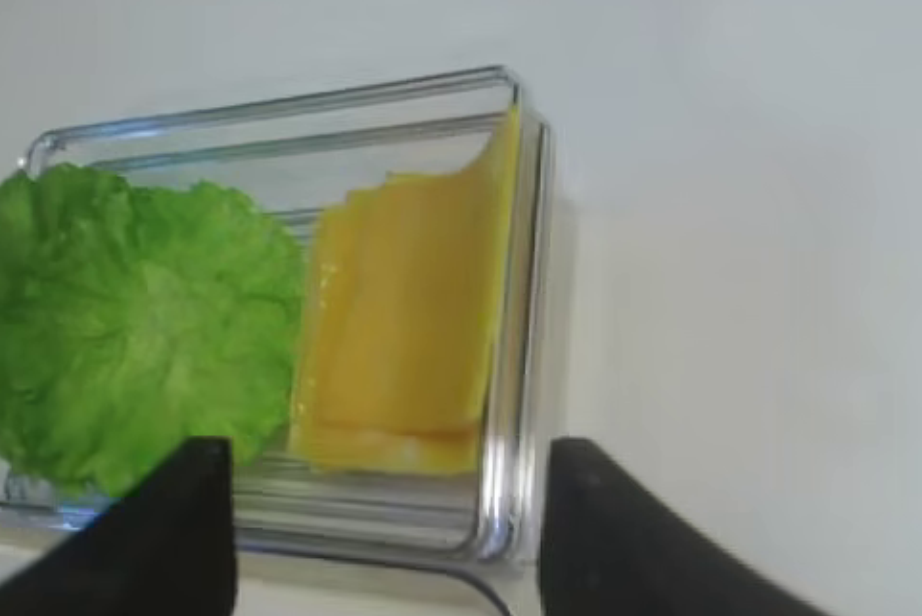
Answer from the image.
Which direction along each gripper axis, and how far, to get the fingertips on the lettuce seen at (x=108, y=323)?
101 mm left, 61 mm down, 213 mm forward.

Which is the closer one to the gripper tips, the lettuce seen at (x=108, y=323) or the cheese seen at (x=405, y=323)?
The cheese.

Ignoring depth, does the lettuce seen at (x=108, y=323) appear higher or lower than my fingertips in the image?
Higher.

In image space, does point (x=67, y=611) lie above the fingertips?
No.

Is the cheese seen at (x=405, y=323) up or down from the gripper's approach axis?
Down.

